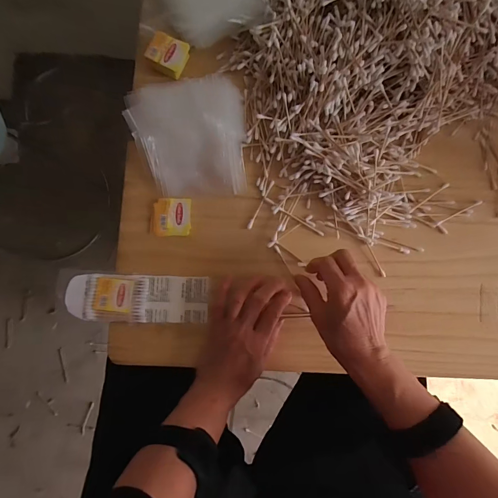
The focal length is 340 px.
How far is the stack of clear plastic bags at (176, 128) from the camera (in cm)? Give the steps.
Endpoints: (122, 115), (244, 115)
Physical size: about 15.4 cm
Size in pixels = 244 - 122 = 122 px
Depth = focal length * physical size / size in pixels = 340 * 15.4 / 122 = 42.9 cm
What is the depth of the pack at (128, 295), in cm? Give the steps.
Endpoints: (64, 296), (208, 301)
Physical size: about 18.0 cm
Size in pixels = sqrt((208 - 64)^2 + (301 - 296)^2) = 144 px
Depth = focal length * physical size / size in pixels = 340 * 18.0 / 144 = 42.5 cm
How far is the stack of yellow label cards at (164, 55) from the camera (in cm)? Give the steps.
Endpoints: (148, 44), (186, 64)
Physical size: about 5.7 cm
Size in pixels = sqrt((186 - 148)^2 + (64 - 44)^2) = 43 px
Depth = focal length * physical size / size in pixels = 340 * 5.7 / 43 = 45.1 cm
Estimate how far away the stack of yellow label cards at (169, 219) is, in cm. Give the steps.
Endpoints: (151, 217), (191, 217)
Physical size: about 5.1 cm
Size in pixels = 191 - 151 = 40 px
Depth = focal length * physical size / size in pixels = 340 * 5.1 / 40 = 43.3 cm
